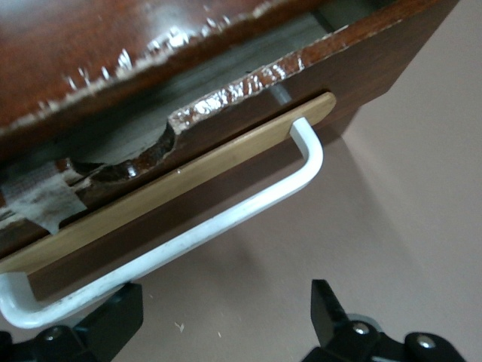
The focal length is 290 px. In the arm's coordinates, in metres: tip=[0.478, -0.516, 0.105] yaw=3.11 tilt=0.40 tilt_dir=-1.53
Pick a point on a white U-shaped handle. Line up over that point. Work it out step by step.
White U-shaped handle: pixel (22, 311)
Going straight down, the gripper lands at: (236, 288)
Error right in the picture ≈ -0.085 m
Error up in the picture ≈ -0.005 m
Picture right, in the arm's axes = (cos(yaw), sin(yaw)) = (cos(3.11), sin(3.11)) = (-1.000, 0.032)
Picture up, in the arm's axes = (-sin(yaw), cos(yaw)) = (-0.032, -1.000)
Move = error right × picture right + error up × picture up = -0.085 × (-1.000, 0.032) + (-0.005) × (-0.032, -1.000) = (0.085, 0.002) m
Goal = tip + move = (0.478, -0.516) + (0.085, 0.002) = (0.563, -0.514) m
Distance to move = √(0.085² + 0.002²) = 0.085 m
Lined up before moving (within 0.02 m)? 0.085 ≥ 0.02, so no
